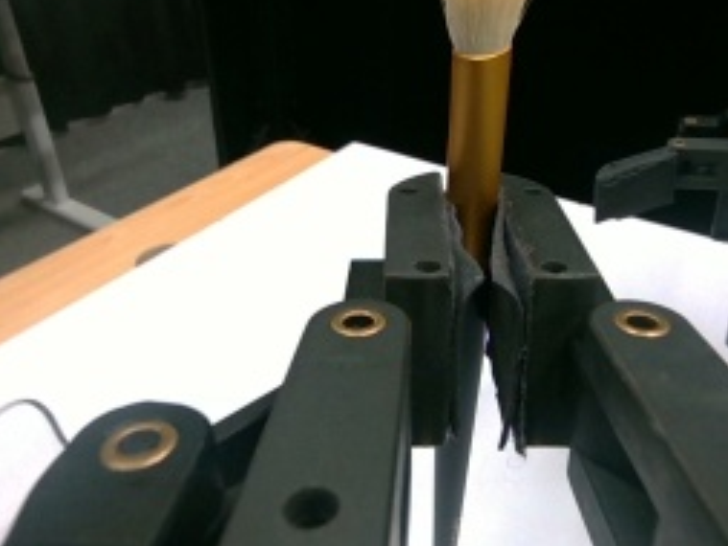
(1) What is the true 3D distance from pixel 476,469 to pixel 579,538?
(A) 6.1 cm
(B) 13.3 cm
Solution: A
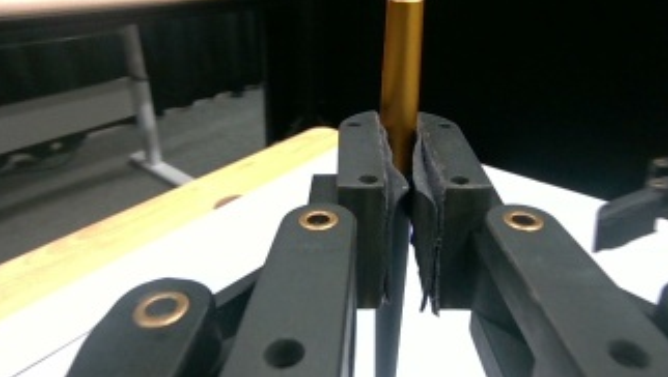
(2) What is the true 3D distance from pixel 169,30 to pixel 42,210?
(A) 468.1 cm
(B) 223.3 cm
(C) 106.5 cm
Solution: C
